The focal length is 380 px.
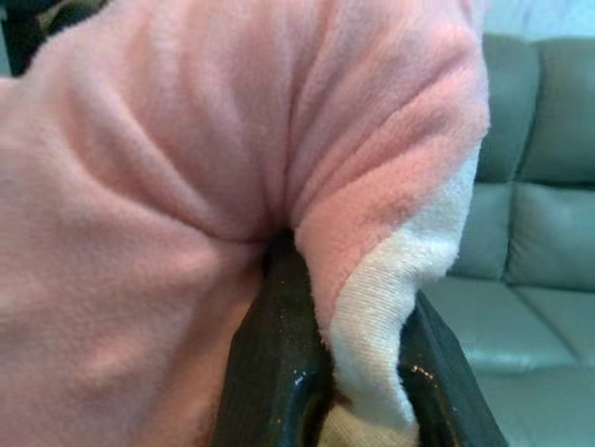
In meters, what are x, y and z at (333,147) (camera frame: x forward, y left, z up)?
(0.072, -0.006, 0.014)

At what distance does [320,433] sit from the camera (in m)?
0.06

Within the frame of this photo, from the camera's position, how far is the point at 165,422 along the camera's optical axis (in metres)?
0.07

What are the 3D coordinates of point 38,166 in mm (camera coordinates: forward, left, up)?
(65, 45, 10)

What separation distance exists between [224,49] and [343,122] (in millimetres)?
26

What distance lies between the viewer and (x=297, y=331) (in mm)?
60

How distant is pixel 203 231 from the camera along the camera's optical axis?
0.08m

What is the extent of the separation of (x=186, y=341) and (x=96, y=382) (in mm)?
16

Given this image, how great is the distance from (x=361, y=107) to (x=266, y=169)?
22mm

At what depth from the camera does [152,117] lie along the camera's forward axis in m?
0.07

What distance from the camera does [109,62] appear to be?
7.2cm

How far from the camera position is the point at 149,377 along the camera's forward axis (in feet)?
0.23

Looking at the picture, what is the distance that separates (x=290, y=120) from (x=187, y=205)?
26 millimetres

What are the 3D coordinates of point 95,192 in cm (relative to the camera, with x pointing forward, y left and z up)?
(6.6, 3.5, 0.5)

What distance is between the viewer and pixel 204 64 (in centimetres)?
7.1

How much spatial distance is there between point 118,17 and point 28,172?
1.40 inches

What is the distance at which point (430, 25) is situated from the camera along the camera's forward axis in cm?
6.8

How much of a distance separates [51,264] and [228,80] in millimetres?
45
